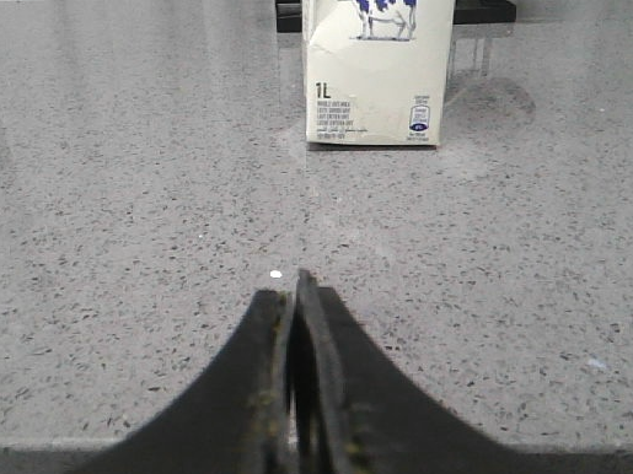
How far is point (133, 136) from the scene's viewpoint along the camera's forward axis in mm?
357

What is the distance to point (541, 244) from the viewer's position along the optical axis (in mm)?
253

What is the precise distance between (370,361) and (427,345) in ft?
0.396

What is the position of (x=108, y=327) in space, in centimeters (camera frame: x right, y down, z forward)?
(-7.4, 3.2, 21.5)

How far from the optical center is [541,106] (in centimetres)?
38.3

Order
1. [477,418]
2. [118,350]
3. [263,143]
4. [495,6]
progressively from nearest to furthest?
[477,418]
[118,350]
[263,143]
[495,6]

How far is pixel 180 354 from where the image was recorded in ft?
0.667

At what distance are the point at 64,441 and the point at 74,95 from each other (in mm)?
308

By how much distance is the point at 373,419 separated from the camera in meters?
0.073

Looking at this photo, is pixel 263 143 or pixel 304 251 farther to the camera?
pixel 263 143

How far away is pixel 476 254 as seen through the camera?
0.815 ft

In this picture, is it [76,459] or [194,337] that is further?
[194,337]

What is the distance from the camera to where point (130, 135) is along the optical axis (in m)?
0.359

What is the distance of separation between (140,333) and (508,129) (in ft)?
0.800

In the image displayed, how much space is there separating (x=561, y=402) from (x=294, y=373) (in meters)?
0.109

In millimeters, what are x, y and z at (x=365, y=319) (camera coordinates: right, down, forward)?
(18, 30, 225)

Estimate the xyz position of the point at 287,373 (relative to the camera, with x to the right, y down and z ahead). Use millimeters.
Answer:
(-5, 21, 93)

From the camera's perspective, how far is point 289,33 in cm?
55.2

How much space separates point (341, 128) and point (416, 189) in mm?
59

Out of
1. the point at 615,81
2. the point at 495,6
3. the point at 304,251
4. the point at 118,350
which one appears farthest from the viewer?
the point at 495,6

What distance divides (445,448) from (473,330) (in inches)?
5.92

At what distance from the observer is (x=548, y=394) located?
188 mm
